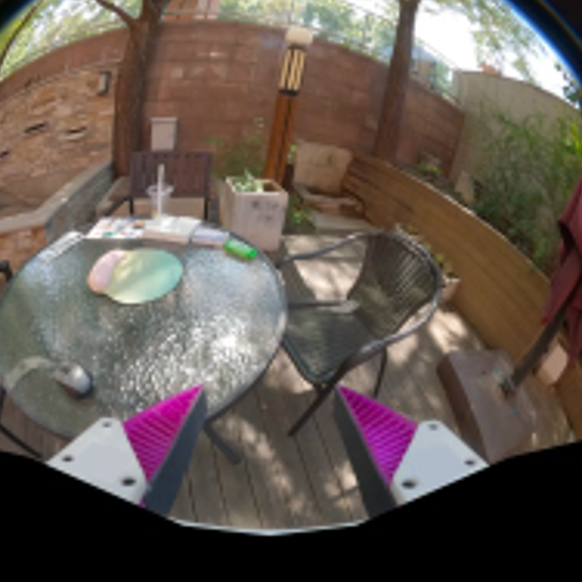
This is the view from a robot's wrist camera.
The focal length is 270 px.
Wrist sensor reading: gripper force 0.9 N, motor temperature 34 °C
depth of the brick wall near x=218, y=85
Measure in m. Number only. 2.58
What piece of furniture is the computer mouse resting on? The glass-topped table
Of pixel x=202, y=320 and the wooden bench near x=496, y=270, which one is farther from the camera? wooden bench near x=496, y=270
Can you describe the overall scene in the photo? This is a sunlit outdoor patio with wooden decking, a glass-topped table and a dark woven chair. Trees, plants and a tall wall surround the space. Two gripper fingers with bright magenta pads are visible at the bottom.
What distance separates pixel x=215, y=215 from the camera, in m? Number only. 2.37
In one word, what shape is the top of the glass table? Round
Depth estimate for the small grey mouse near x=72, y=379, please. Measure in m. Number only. 0.31
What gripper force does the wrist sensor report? 0.9 N
